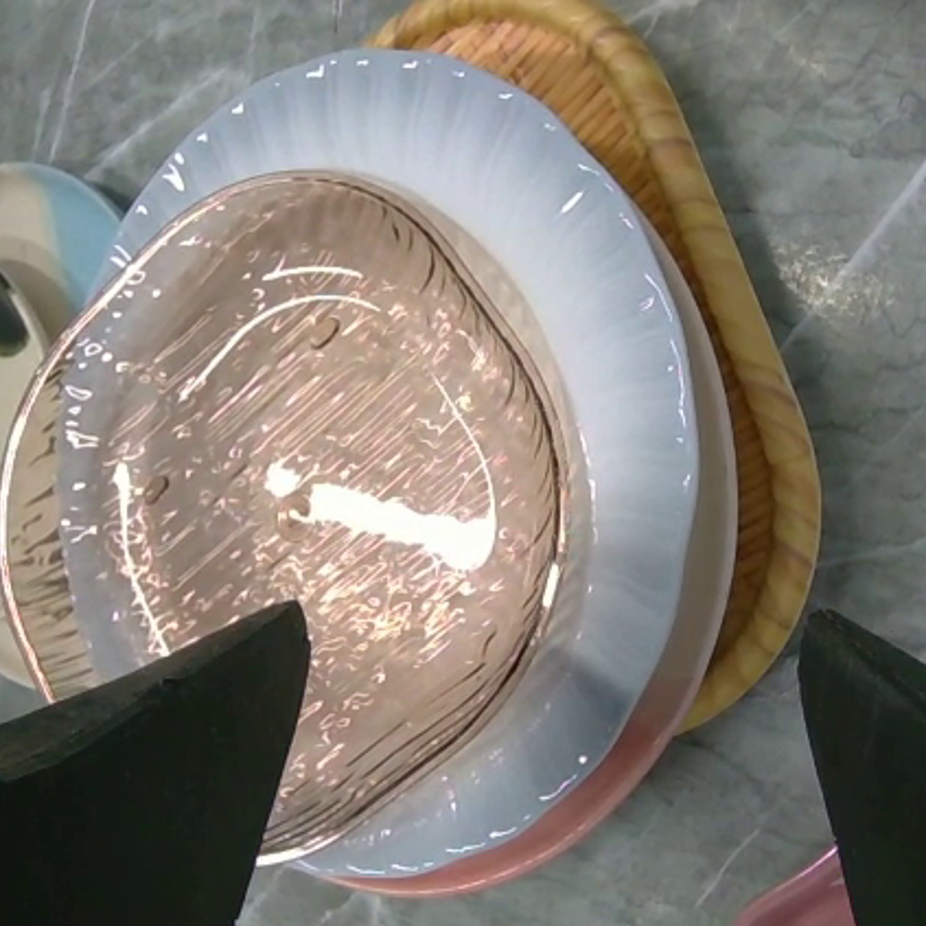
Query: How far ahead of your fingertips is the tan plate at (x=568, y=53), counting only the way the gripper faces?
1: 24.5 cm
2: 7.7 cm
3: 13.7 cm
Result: 3
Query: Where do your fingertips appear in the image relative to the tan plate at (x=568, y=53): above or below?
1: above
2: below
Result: 2
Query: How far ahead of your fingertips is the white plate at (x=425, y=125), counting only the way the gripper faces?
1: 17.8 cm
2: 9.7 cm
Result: 2
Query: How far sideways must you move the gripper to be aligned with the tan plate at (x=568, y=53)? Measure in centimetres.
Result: right by 0.2 cm
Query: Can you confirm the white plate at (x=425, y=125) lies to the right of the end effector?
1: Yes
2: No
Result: 2
